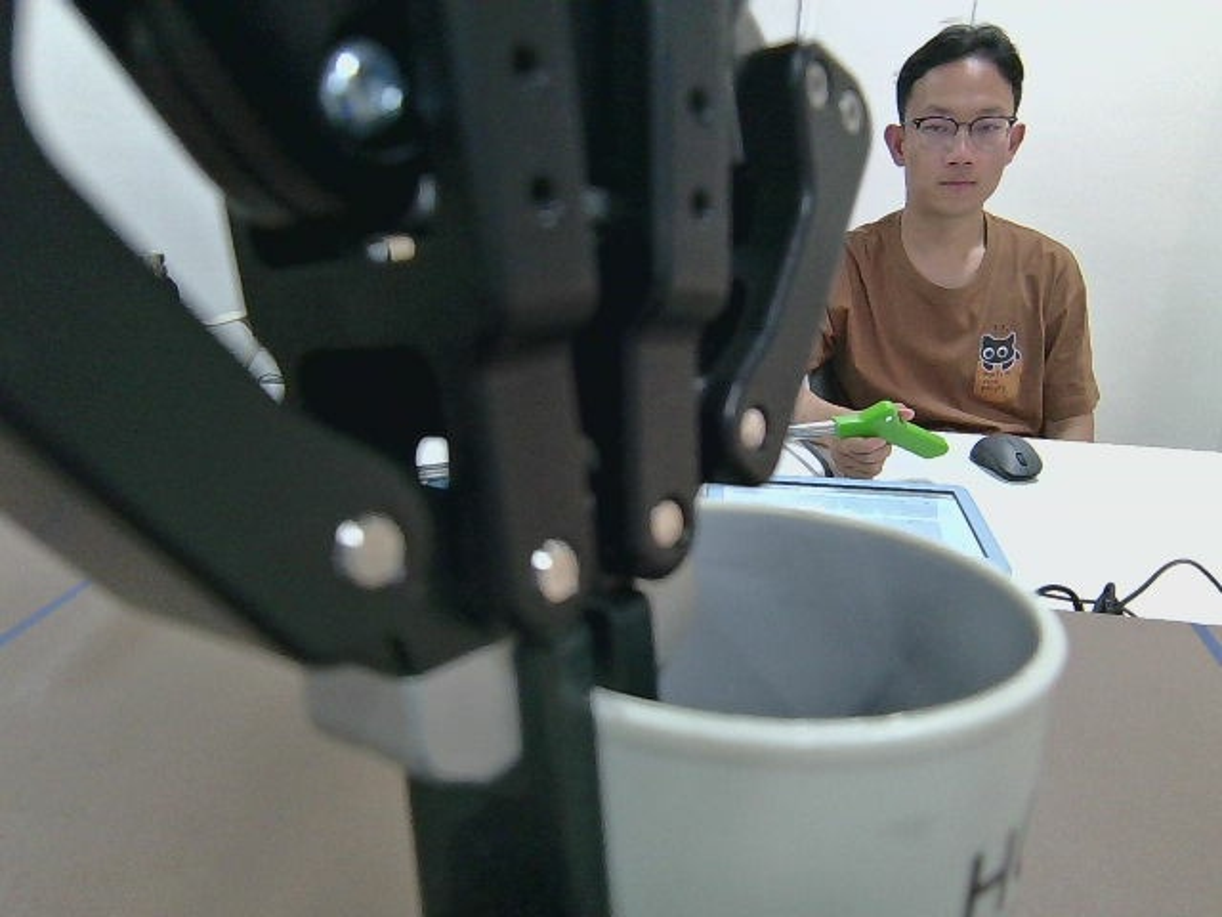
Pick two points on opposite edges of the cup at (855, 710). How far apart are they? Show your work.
Real size ≈ 6.2 cm
Endpoints: (594, 710), (1047, 710)
Size in pixels = 1047 - 594 = 453 px
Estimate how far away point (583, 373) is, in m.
0.110
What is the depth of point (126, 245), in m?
0.071
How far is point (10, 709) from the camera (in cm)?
51.5
